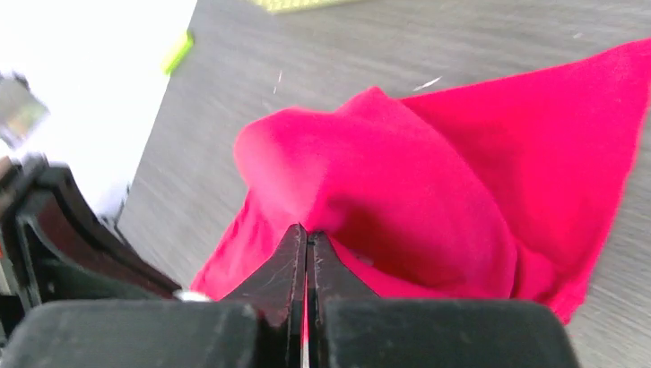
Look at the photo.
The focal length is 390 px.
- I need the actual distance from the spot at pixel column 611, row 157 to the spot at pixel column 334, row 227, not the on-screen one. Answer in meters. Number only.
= 0.221
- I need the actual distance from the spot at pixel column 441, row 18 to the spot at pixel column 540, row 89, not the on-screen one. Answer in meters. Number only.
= 0.112
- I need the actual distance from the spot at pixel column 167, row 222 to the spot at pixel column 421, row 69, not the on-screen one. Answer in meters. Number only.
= 0.414
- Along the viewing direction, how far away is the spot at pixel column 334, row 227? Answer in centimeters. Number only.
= 14.1
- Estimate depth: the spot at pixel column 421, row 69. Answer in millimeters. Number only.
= 352
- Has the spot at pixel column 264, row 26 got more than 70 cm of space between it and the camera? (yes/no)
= no
